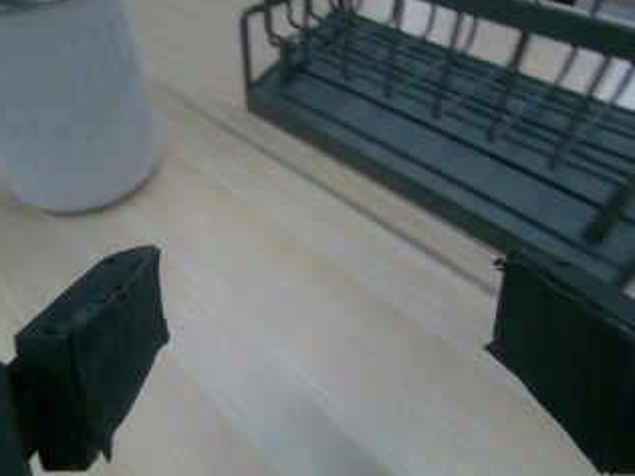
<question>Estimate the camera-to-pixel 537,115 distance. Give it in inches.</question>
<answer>Approx. 9.3 inches</answer>
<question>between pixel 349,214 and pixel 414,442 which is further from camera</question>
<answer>Pixel 349,214</answer>
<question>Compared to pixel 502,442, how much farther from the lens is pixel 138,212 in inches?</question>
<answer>Approx. 2.7 inches</answer>
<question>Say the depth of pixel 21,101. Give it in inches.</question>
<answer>Approx. 6.6 inches</answer>
